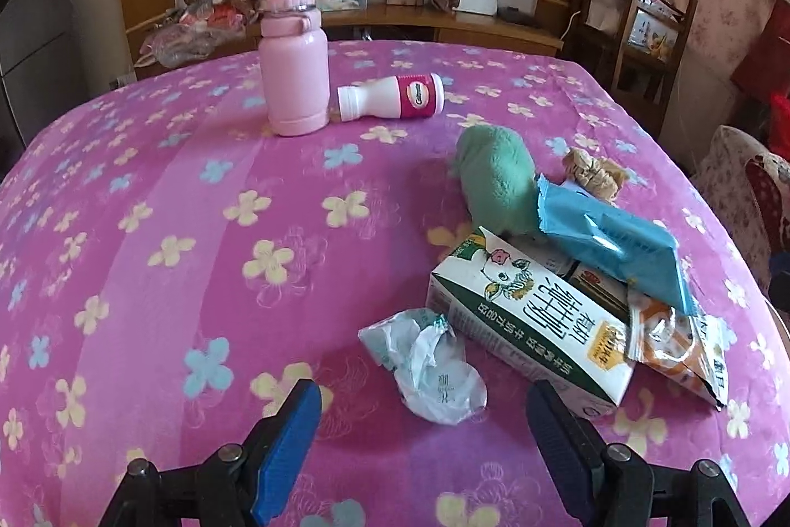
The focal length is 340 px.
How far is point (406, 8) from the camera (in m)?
1.100
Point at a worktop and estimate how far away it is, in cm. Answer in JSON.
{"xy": [144, 259], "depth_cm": 20.6}
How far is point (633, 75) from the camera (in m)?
1.081
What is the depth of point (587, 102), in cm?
46.3
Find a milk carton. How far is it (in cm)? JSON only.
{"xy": [533, 323], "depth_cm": 16.1}
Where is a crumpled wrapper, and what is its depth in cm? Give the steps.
Position in the image: (429, 365)
Edge pixels: (393, 315), (464, 420)
Span in pixels = sqrt((464 - 393)^2 + (420 - 315)^2) = 127 px
True span ≈ 6.1 cm
Depth = focal length * true span / span in pixels = 340 * 6.1 / 127 = 16.3 cm
